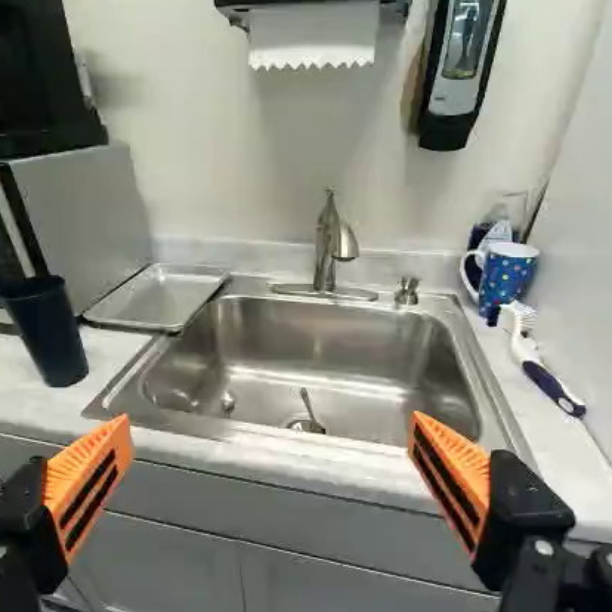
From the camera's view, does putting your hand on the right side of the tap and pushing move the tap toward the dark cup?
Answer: yes
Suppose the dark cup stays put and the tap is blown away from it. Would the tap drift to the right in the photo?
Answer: yes
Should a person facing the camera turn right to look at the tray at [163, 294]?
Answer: yes
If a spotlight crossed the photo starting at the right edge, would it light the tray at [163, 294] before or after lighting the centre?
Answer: after
